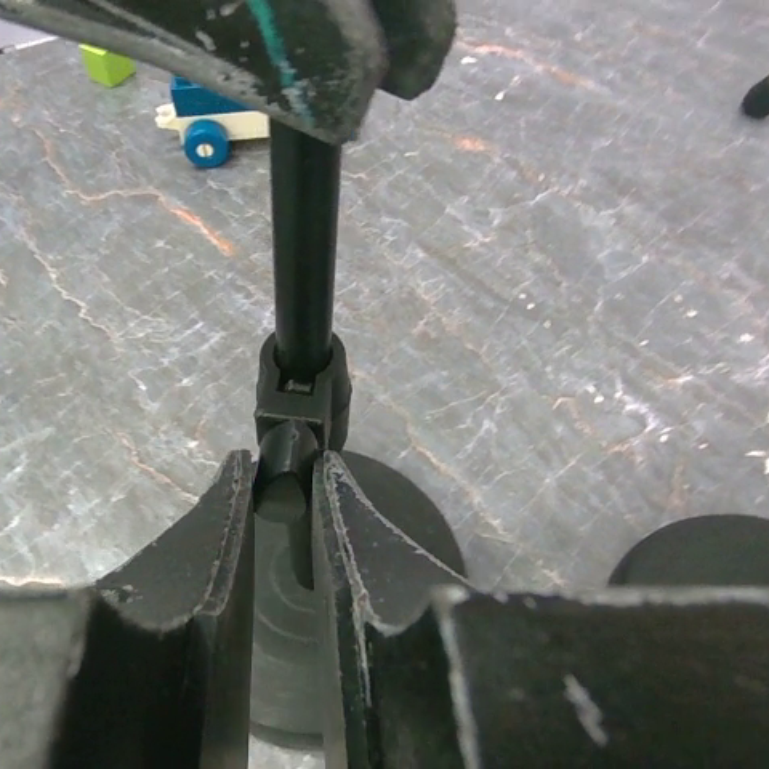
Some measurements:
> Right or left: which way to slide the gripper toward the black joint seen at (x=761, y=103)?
Right.
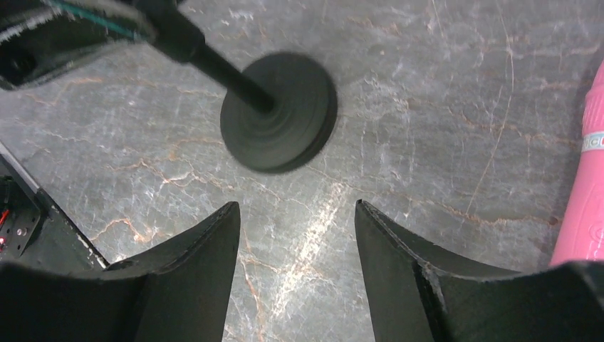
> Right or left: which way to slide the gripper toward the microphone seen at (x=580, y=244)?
Right.
